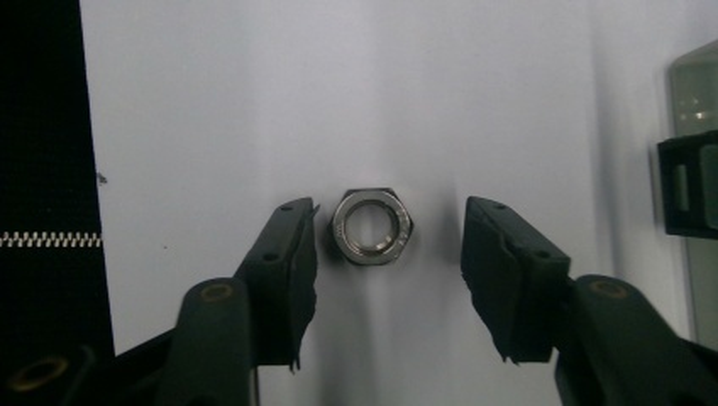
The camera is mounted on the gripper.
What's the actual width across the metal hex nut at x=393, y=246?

0.022m.

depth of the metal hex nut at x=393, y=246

0.099m.

